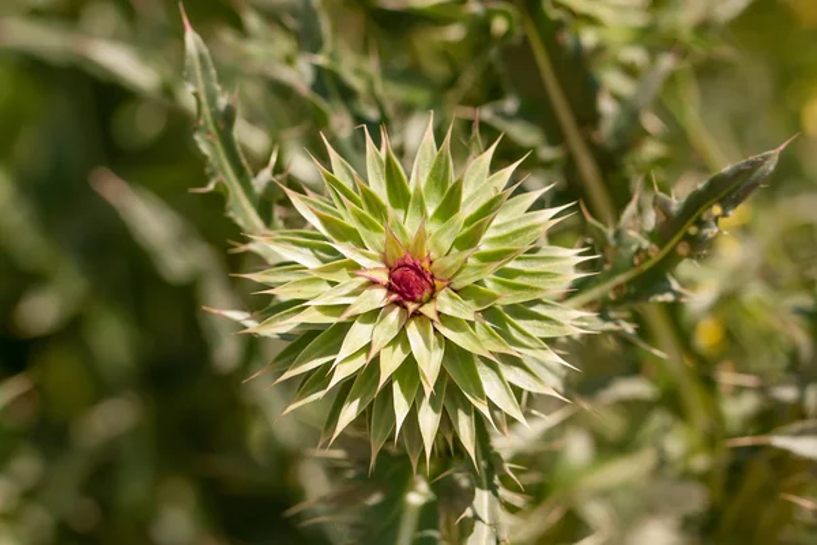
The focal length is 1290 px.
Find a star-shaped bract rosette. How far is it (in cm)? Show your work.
Pixel: (418, 297)
Endpoints: (252, 275), (579, 316)
Apparent span = √((579 - 252)² + (316 - 275)²) = 330 px
Real span ≈ 4.8 cm
Depth = focal length × real span / apparent span = 1290 × 4.8 / 330 = 18.8 cm
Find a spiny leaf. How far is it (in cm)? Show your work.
Pixel: (219, 134)
Endpoints: (184, 19), (252, 232)
Apparent span = √((252 - 184)² + (232 - 19)²) = 224 px
Real span ≈ 3.8 cm
Depth = focal length × real span / apparent span = 1290 × 3.8 / 224 = 21.9 cm
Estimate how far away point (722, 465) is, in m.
0.259
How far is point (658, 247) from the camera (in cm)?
21.9
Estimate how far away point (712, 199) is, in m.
0.209
